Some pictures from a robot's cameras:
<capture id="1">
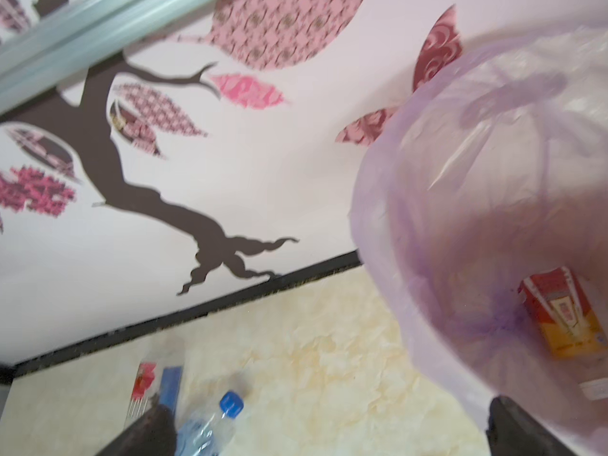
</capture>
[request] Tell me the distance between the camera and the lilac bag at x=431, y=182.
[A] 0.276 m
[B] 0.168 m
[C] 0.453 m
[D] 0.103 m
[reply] [A] 0.276 m
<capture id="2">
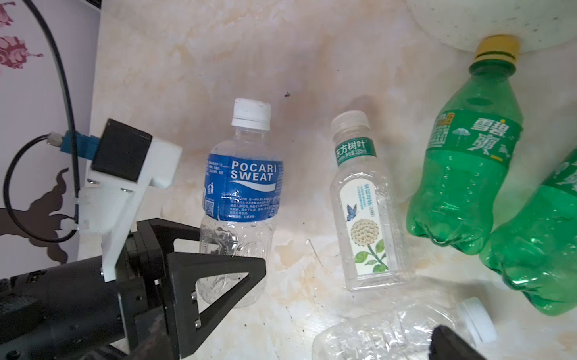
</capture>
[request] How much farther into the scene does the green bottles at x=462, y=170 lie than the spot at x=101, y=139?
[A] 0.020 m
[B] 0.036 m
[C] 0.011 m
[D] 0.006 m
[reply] [B] 0.036 m
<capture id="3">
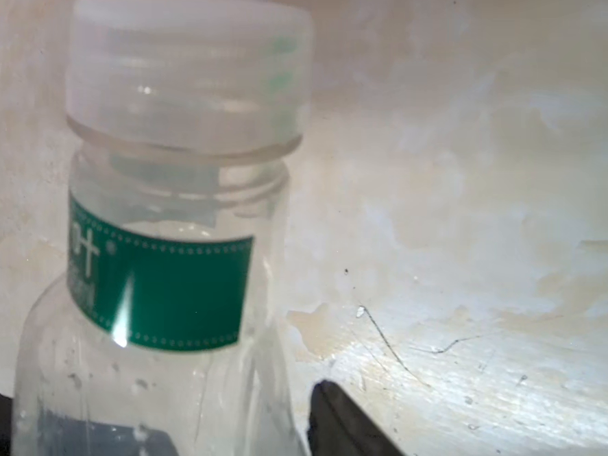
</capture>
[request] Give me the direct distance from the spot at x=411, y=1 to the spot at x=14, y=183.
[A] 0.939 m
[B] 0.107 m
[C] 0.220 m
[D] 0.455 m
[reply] [D] 0.455 m
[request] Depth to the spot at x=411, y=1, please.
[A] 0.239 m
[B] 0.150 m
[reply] [A] 0.239 m
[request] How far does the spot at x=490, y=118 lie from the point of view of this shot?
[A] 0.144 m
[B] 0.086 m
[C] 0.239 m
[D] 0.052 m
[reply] [C] 0.239 m
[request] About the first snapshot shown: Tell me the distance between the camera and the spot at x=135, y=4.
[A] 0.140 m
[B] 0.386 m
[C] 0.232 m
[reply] [C] 0.232 m
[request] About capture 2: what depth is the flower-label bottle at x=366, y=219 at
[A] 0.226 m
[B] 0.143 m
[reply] [A] 0.226 m
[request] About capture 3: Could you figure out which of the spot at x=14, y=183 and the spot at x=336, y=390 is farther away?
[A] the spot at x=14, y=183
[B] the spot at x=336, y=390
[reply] [A] the spot at x=14, y=183
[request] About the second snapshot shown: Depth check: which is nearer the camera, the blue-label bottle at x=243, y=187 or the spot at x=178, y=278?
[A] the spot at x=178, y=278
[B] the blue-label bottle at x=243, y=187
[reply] [A] the spot at x=178, y=278
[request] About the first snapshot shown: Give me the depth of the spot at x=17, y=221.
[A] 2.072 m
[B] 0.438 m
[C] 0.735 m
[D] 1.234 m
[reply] [B] 0.438 m
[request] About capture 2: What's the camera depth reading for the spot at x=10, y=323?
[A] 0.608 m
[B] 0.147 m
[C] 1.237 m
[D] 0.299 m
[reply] [B] 0.147 m
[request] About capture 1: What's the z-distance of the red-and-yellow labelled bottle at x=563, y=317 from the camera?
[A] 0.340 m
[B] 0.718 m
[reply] [A] 0.340 m
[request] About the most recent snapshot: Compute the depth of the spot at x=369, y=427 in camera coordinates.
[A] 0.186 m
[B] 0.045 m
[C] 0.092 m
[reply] [C] 0.092 m
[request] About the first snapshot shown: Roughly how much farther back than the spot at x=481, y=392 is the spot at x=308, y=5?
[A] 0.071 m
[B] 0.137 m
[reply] [B] 0.137 m
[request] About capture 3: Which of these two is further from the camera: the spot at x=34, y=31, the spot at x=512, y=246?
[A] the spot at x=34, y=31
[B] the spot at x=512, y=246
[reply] [A] the spot at x=34, y=31
